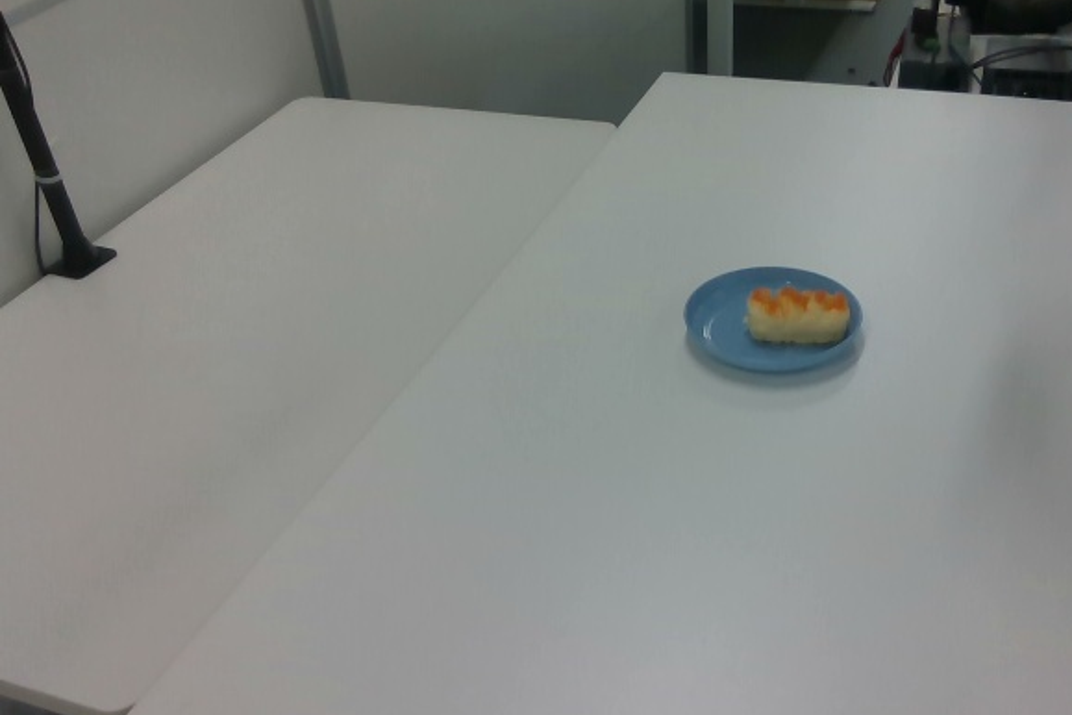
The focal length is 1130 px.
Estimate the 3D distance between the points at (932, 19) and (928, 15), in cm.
0.9
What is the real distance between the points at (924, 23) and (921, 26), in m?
0.005
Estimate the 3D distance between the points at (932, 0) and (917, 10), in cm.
1.5
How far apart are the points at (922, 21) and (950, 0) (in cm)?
9.9
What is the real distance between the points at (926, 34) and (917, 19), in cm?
1.8
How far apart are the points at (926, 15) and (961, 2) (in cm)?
10.1
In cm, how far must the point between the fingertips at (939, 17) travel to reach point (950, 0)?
4.3
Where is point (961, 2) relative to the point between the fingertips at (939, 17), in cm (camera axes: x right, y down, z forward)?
2.9, -2.2, 2.4
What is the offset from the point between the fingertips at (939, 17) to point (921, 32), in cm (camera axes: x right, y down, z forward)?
-2.7, 2.4, -3.4
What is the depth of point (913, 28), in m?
1.044
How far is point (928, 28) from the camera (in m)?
1.040
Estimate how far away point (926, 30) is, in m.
1.038
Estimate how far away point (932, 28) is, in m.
1.040
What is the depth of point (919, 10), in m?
1.031
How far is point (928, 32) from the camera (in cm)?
104.4
